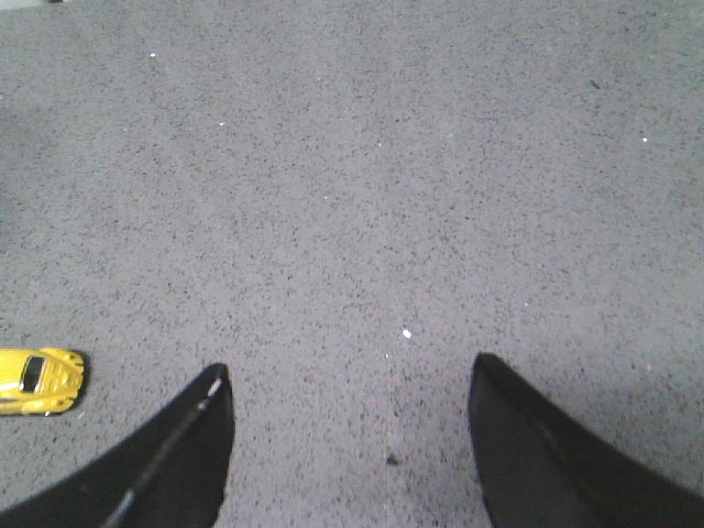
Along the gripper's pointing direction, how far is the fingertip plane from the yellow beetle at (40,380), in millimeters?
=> 217
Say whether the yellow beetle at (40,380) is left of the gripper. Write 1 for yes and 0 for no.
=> 1
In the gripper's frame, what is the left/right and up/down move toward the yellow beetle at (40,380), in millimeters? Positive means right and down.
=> -210, 138
